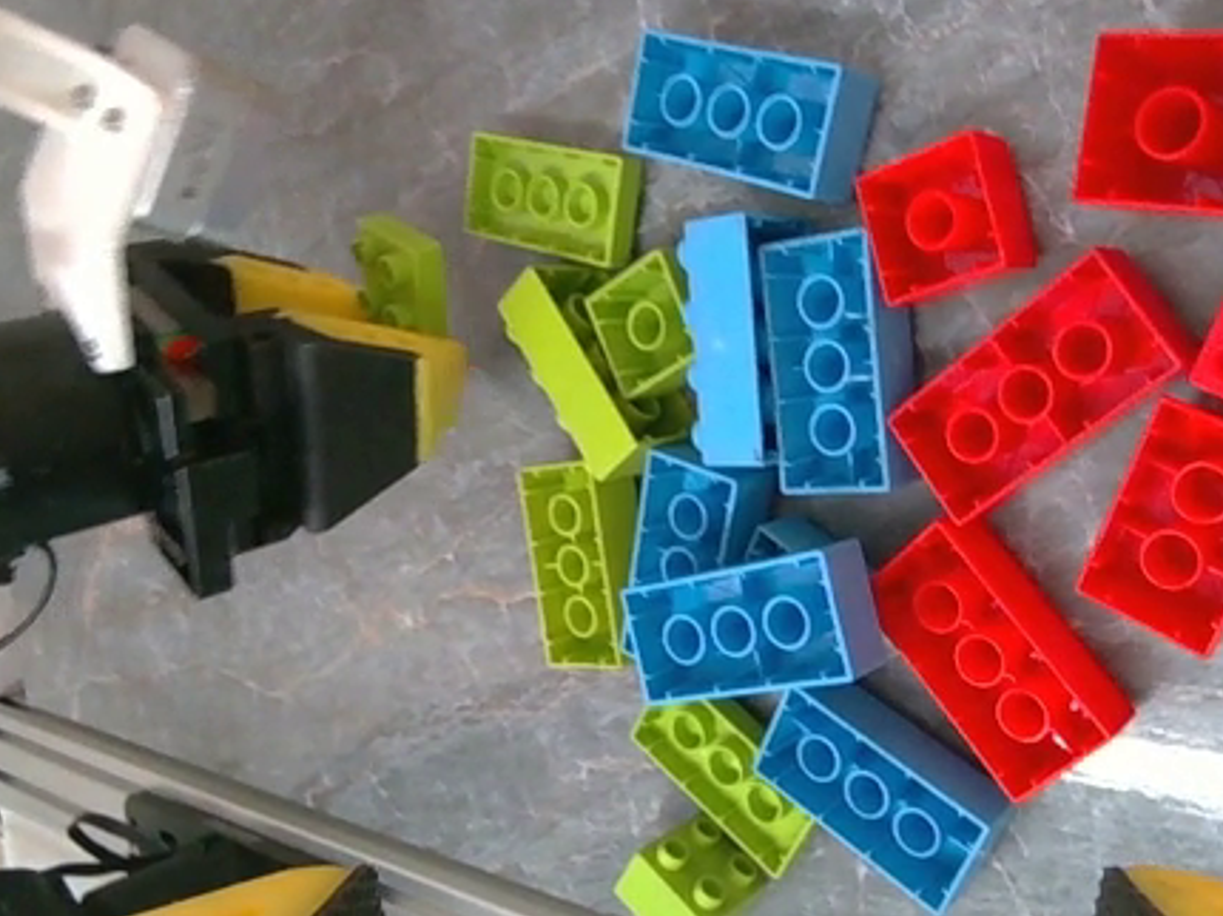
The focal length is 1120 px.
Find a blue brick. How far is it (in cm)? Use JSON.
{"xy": [766, 120], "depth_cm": 27.8}
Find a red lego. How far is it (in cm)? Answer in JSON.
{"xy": [1195, 115], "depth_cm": 21.0}
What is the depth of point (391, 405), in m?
0.308
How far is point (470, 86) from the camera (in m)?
0.368
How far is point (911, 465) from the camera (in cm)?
27.9
